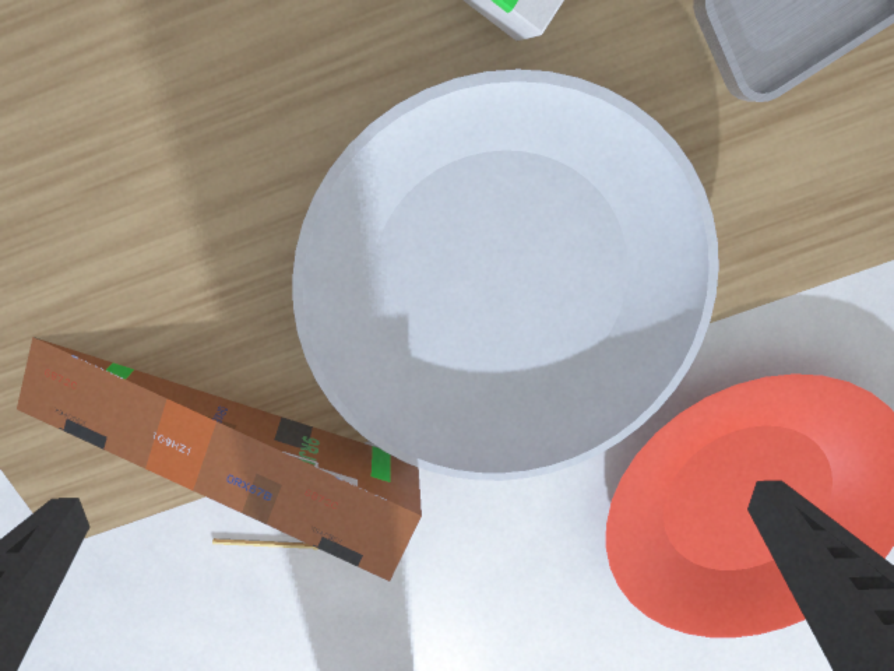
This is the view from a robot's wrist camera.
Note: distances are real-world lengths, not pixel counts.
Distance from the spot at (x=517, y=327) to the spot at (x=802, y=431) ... 0.171 m
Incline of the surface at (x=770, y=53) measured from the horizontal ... 0°
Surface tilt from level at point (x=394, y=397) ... 27°
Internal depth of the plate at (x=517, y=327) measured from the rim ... 0.024 m
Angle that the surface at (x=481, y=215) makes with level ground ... 0°
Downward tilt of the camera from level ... 68°
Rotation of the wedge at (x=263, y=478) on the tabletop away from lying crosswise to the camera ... 23°
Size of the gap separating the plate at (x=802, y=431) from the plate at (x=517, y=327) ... 0.016 m
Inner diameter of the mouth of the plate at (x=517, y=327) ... 0.180 m
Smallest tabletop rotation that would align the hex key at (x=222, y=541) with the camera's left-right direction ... 7°
